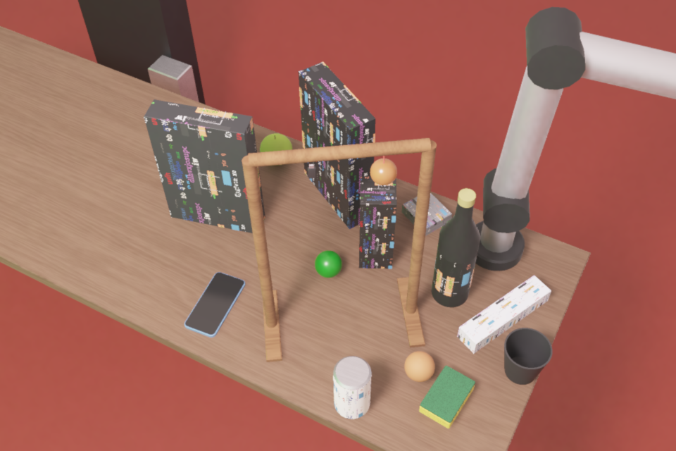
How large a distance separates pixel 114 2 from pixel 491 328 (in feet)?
5.673

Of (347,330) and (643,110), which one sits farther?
(643,110)

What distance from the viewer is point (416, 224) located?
1365mm

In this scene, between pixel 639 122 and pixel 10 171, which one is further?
pixel 639 122

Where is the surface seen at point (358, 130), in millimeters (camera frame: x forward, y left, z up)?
(1513, -40, 180)

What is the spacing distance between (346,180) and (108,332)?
1332 millimetres

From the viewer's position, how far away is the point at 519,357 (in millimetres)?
1525

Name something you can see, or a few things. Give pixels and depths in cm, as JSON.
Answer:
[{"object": "ball", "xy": [420, 366], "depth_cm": 145.9}, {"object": "box", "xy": [203, 162], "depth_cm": 158.2}]

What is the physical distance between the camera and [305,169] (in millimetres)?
1822

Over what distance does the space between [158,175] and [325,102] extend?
502 mm

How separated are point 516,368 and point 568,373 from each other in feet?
3.811

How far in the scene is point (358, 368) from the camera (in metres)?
1.380

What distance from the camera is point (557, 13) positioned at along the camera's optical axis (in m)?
1.260

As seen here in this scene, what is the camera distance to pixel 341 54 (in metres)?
3.494

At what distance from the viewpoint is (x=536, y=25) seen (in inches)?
49.80

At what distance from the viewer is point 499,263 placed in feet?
5.354

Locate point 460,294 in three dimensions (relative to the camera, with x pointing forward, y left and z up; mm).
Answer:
(1569, -241, -135)

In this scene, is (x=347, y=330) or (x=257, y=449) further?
(x=257, y=449)
